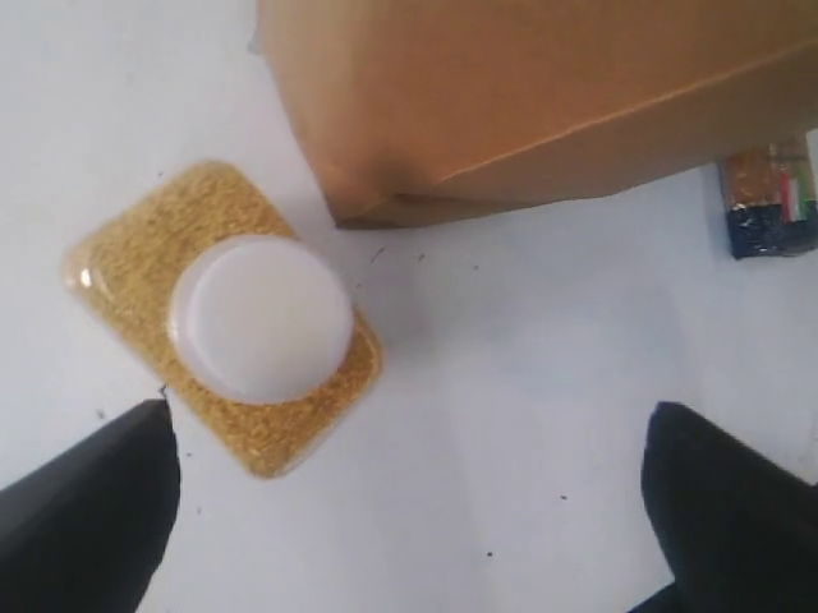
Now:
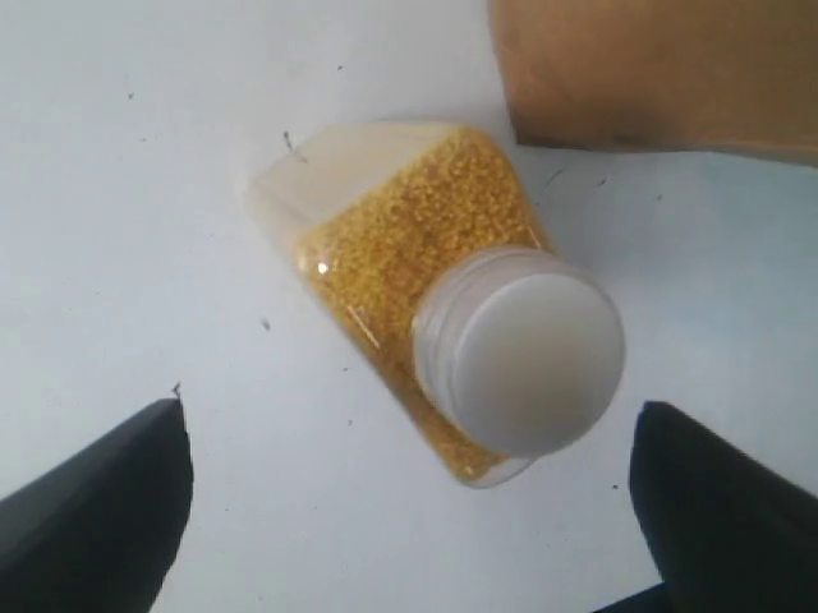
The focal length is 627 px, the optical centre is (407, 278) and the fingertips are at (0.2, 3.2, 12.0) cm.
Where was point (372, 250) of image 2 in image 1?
[134, 259]
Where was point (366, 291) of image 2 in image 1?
[132, 295]
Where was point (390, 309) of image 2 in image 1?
[157, 310]
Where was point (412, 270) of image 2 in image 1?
[173, 272]
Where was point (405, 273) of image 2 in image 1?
[168, 276]
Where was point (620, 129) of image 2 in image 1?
[394, 184]
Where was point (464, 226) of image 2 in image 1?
[217, 233]
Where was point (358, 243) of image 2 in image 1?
[120, 253]
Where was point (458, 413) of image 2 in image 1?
[209, 366]
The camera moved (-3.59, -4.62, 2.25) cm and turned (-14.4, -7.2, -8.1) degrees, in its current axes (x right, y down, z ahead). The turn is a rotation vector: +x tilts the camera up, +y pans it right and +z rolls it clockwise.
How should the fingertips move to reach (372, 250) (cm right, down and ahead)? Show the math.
Match in image 1: (134, 259)
Lens distortion: small
Corrected for the turn = (134, 259) rotated by (14.4, 7.2, 8.1) degrees = (230, 68)
Parallax in y = 68 - 250 = -182 px
Pixels from centre = 68 - 278 = -210 px
Depth = (focal length * move down - pixels from centre * move ahead) / parallax = (627 * (-4.62) - (-210) * 2.25) / (-182) = (-2896.74 - (-472.5)) / (-182) = -2424.24 / (-182) = 13.3 cm
Right of the camera = (x - centre x) * depth / focal length = (372 - 407) * 13.3 / 627 = -0.7 cm
Down from the camera = (y - centre y) * depth / focal length = (250 - 278) * 13.3 / 627 = -0.6 cm
From the fingertips = (right, down, depth) - fingertips = (-0.7, -0.6, 13.3) - (0.2, 3.2, 12.0) = (-0.9, -3.8, 1.3) cm
Between the fingers? no
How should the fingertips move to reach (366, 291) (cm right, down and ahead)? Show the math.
Match in image 1: (132, 295)
Lens distortion: small
Corrected for the turn = (132, 295) rotated by (14.4, 7.2, 8.1) degrees = (226, 105)
Parallax in y = 105 - 291 = -186 px
Pixels from centre = 105 - 278 = -173 px
Depth = (focal length * move down - pixels from centre * move ahead) / parallax = (627 * (-4.62) - (-173) * 2.25) / (-186) = (-2896.74 - (-389.25)) / (-186) = -2507.49 / (-186) = 13.5 cm
Right of the camera = (x - centre x) * depth / focal length = (366 - 407) * 13.5 / 627 = -0.9 cm
Down from the camera = (y - centre y) * depth / focal length = (291 - 278) * 13.5 / 627 = 0.3 cm
From the fingertips = (right, down, depth) - fingertips = (-0.9, 0.3, 13.5) - (0.2, 3.2, 12.0) = (-1.1, -2.9, 1.5) cm
Between the fingers? no
